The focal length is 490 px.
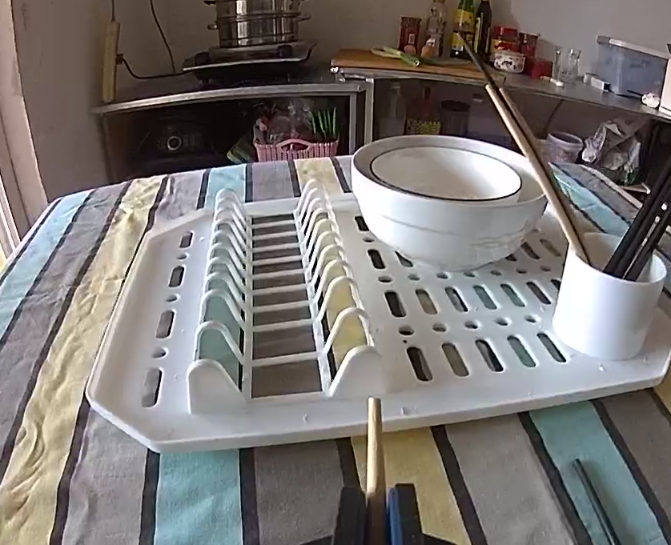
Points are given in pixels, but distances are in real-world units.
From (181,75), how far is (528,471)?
5.042 ft

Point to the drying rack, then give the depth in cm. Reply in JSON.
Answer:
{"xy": [126, 383], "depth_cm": 26.8}

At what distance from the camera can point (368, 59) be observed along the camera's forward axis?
1245 mm

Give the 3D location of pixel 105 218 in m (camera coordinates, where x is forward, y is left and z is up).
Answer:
(0.504, 0.254, 0.069)

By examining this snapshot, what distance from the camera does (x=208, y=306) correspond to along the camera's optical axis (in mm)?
306

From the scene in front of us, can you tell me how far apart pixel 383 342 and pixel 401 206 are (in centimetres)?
9.2

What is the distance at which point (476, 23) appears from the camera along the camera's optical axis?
141.6 centimetres

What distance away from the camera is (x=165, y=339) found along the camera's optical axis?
0.306 meters

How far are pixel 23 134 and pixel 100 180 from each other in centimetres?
33.9

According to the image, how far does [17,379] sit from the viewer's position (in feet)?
0.954

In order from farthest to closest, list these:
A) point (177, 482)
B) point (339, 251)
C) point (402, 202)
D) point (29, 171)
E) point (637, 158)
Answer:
point (637, 158) > point (29, 171) > point (339, 251) > point (402, 202) > point (177, 482)

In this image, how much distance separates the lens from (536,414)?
0.842ft

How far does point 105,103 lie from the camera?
121.3 centimetres

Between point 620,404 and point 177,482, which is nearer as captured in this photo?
point 177,482

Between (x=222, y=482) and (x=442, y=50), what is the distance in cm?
157.3

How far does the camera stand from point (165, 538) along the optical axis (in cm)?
19.5

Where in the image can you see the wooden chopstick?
(374, 463)

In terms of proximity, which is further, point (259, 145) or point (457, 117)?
point (457, 117)

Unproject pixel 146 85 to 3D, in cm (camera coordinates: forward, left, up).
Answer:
(135.7, 57.4, 59.3)
